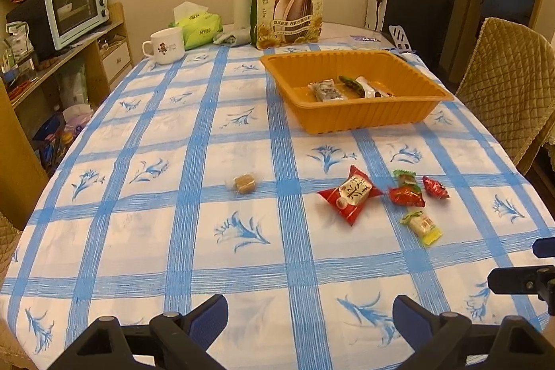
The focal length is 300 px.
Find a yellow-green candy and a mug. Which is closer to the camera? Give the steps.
Yellow-green candy: at (421, 226), depth ≈ 30.8 cm
Mug: at (165, 46), depth ≈ 56.0 cm
Depths: 30.8 < 56.0
Closer to the camera: yellow-green candy
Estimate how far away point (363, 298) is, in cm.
26.5
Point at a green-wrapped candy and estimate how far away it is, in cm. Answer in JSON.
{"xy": [405, 178], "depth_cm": 35.0}
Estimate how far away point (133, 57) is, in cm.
118.4
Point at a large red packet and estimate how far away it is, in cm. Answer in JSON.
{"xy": [350, 195], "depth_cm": 31.2}
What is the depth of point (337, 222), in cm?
31.7
